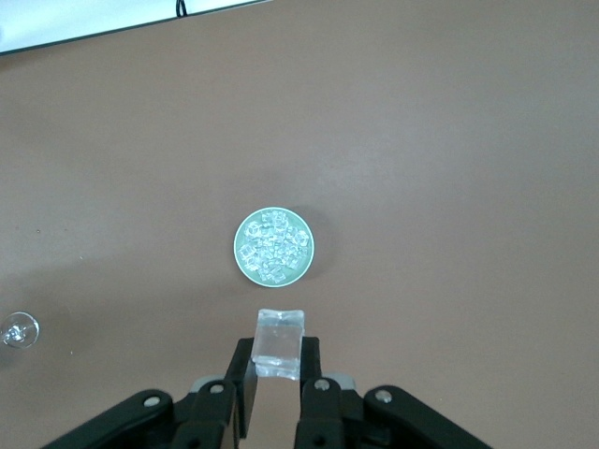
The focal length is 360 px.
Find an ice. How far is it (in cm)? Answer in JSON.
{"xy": [279, 327], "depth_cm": 15.8}
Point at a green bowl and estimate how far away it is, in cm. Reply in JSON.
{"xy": [292, 275], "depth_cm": 61.7}
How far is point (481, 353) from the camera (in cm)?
65.7
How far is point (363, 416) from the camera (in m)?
0.108
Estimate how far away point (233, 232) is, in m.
0.659
